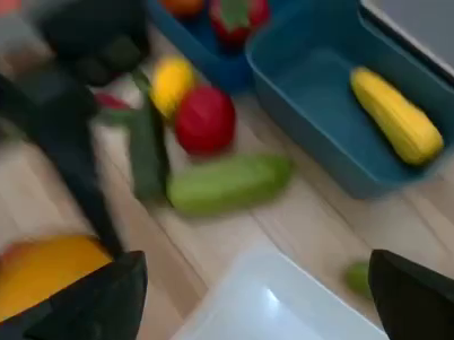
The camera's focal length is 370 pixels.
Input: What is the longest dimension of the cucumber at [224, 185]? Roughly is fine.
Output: 12 cm
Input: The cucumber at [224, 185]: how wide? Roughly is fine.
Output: 5 cm
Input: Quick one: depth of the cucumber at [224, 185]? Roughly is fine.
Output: 34 cm
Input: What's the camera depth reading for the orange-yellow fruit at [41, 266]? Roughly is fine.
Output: 15 cm
